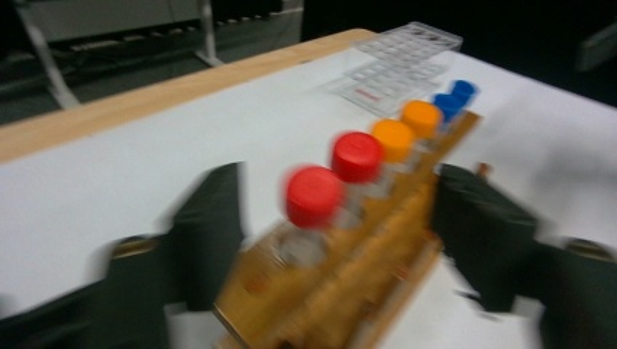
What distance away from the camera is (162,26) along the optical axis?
6.594 ft

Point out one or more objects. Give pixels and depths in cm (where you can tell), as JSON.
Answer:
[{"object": "rack", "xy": [349, 290], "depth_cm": 20.5}, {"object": "end red-capped tube", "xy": [313, 195]}]

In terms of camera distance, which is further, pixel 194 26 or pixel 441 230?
pixel 194 26

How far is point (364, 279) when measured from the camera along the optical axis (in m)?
0.212

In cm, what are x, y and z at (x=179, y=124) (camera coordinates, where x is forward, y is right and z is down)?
(34.3, -14.0, -5.5)

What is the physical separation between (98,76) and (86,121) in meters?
1.534

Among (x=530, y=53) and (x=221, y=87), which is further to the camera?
(x=530, y=53)

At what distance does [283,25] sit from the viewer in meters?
2.453

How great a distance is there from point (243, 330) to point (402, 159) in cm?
9.8

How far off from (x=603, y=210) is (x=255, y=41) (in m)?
2.189

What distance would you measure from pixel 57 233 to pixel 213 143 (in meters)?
0.149

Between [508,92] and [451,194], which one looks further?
[508,92]

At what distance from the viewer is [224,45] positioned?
2.060m

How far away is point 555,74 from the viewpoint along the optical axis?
0.756 m

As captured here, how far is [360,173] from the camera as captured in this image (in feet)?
0.389

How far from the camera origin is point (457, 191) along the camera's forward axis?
7.8 centimetres

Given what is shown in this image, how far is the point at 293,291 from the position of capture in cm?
12.7

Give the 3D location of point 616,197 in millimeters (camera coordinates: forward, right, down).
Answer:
(329, 322, 23)
